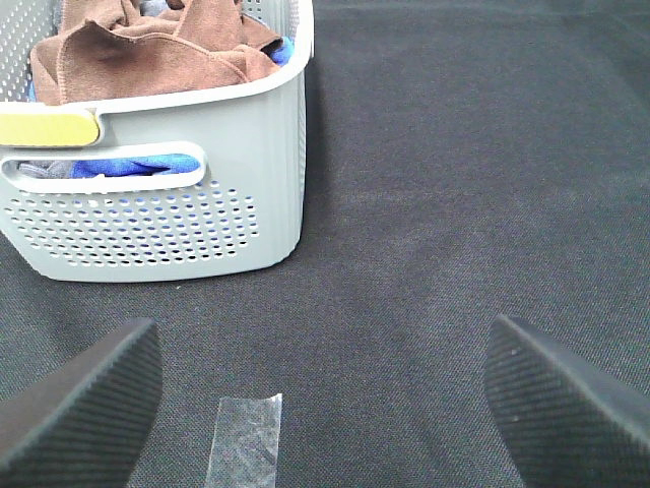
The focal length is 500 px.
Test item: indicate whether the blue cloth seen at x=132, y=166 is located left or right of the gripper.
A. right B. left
B.
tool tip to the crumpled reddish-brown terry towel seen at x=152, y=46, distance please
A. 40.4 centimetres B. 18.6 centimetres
A.
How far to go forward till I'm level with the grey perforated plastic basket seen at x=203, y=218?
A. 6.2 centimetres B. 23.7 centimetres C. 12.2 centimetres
B.
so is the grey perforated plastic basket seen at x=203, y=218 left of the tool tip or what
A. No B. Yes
B.
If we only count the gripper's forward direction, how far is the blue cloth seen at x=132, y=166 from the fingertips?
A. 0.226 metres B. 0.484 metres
A.
